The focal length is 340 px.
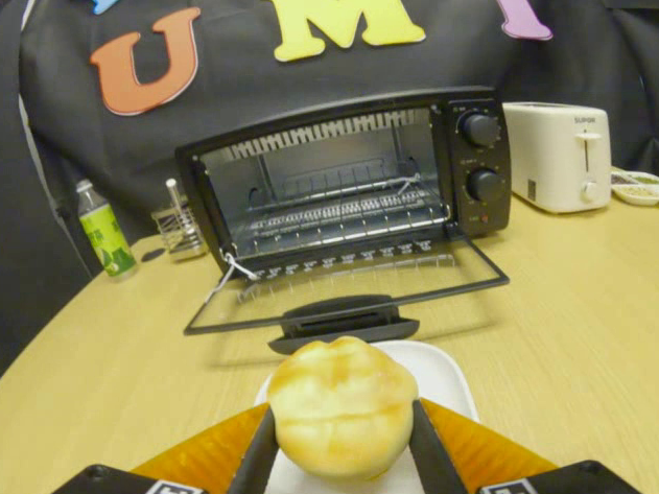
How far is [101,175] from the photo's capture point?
0.716 meters

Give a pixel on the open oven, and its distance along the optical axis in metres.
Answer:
(346, 179), 0.540 metres

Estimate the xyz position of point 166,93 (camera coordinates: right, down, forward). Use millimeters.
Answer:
(-377, -418, 655)

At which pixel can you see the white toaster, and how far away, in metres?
[560, 155], 0.337 metres

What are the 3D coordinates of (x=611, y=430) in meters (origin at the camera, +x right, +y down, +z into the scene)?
(0.165, 0.118, 0.118)

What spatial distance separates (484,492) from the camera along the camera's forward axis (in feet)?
0.182

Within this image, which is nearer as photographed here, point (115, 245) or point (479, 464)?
point (479, 464)

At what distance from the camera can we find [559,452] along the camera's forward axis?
0.400 ft

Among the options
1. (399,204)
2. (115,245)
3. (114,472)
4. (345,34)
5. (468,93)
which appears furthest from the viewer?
(345,34)

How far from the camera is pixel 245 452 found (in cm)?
9.2

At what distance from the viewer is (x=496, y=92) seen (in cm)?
27.4

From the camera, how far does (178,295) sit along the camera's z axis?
16.35 inches

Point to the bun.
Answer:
[340,407]

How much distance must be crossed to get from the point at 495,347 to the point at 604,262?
7.34 inches

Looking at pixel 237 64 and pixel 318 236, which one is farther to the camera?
pixel 237 64

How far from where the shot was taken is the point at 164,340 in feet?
1.043

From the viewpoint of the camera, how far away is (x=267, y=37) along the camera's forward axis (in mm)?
622

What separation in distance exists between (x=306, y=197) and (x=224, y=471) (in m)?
0.458

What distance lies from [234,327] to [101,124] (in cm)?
78.7

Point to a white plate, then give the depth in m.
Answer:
(447, 382), 0.190 m

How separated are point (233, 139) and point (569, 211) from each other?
1.361 ft
